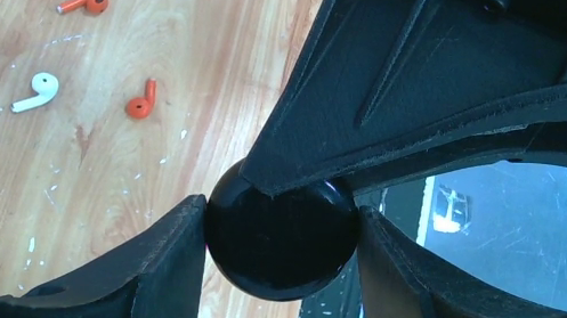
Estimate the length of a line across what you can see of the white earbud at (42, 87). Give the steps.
Physical size ≈ 2.7 cm
Opposite edges: (26, 109), (52, 75)
Apparent size = √((52 - 26)² + (109 - 75)²) = 43 px
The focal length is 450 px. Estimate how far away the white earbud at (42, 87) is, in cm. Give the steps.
Depth = focal length × physical size / apparent size = 450 × 2.7 / 43 = 28.3 cm
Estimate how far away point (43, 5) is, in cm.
29.8
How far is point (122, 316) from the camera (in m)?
0.07
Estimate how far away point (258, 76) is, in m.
0.38
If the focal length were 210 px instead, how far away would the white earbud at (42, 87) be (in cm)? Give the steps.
Depth = focal length × physical size / apparent size = 210 × 2.7 / 43 = 13.2 cm
